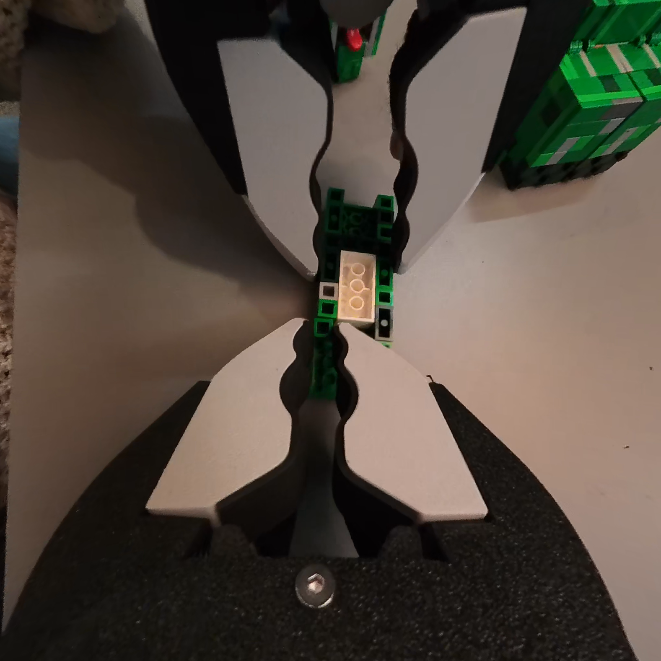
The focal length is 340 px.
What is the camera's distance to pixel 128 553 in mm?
53

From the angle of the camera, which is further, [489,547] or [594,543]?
[594,543]

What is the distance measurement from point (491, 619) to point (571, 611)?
0.049 ft

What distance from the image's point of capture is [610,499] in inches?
5.96

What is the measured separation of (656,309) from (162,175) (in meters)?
0.27

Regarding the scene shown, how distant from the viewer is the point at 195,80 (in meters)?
0.09

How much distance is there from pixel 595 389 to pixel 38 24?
13.52 inches

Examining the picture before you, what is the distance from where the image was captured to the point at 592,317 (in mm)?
180

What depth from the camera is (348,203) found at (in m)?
0.18

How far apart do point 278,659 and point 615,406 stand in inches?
7.56

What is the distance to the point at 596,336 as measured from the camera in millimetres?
177

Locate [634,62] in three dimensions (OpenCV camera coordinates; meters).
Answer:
(0.138, -0.121, 0.167)

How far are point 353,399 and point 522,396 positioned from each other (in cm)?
11.1

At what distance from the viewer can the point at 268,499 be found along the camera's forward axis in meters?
0.07

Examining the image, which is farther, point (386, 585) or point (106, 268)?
point (106, 268)

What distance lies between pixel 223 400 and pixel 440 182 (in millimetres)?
97

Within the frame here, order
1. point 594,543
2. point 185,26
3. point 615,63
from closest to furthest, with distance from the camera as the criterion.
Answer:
point 185,26
point 594,543
point 615,63

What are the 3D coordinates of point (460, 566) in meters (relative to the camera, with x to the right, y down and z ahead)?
(0.021, 0.039, 0.053)

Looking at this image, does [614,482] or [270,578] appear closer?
[270,578]

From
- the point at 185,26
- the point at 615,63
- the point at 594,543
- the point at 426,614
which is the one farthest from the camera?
the point at 615,63

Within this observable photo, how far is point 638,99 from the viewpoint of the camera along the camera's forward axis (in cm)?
16.0

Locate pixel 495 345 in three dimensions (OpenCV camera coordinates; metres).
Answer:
(0.080, 0.008, 0.168)

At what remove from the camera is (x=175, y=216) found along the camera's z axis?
164 mm
